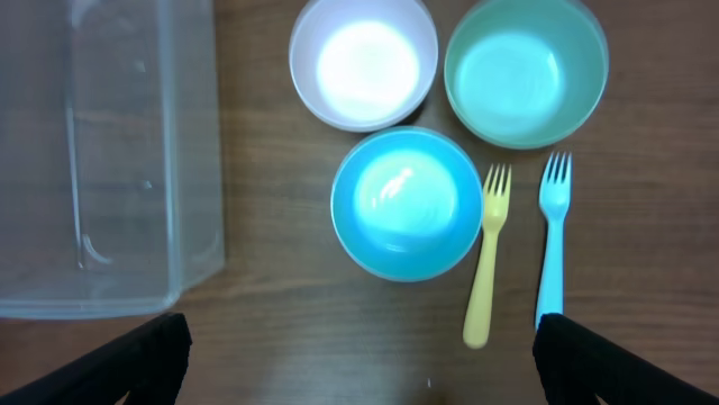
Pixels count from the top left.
Would turning the camera left reduce the error in centring the container at <110, 185>?
Answer:
Yes
If the camera were level and pointing due south, would the yellow fork at <498, 187> be toward the east or west?
Answer:
West
Which side of centre would the container at <110, 185> appear on in a copy of this photo wrongly mirrored left-to-right twice, left or right?
Answer:
Left
